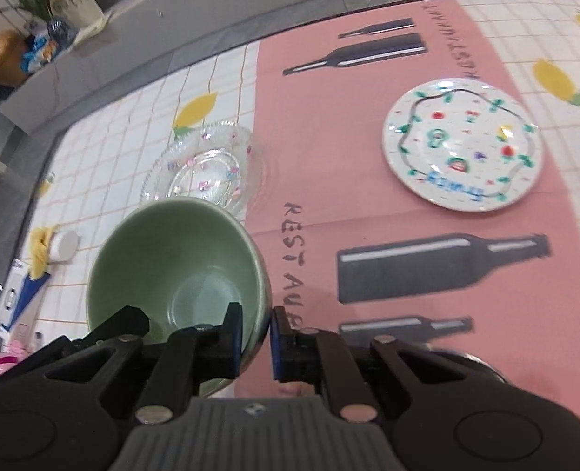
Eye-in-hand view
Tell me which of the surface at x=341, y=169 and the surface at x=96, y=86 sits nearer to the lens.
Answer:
the surface at x=341, y=169
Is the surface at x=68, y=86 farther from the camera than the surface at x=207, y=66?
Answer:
yep
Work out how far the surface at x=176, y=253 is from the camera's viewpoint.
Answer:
roughly 16.7 cm
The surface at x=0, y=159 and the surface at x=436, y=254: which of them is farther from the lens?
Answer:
the surface at x=0, y=159
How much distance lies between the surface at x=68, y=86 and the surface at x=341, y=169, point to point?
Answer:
roughly 175.5 cm
